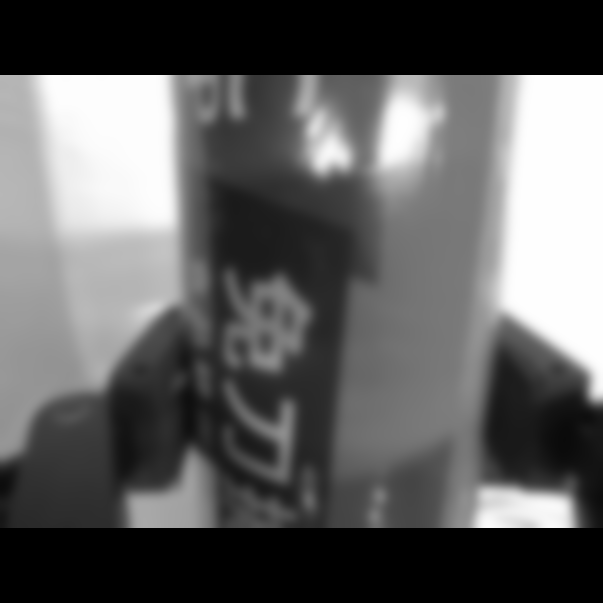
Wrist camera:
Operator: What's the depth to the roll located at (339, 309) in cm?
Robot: I'd say 5.9 centimeters.
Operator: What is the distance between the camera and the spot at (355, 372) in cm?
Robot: It's 6.1 centimeters away.
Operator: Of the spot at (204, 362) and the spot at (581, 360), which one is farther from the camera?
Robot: The spot at (581, 360) is more distant.
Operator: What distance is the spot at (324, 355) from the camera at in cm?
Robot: Close to 6.1 centimeters.
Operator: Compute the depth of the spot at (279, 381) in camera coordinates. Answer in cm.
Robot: I'd say 6.3 centimeters.
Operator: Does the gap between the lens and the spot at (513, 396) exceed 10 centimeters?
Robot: nope
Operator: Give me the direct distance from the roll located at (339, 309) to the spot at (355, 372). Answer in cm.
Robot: The distance is about 1.0 centimeters.
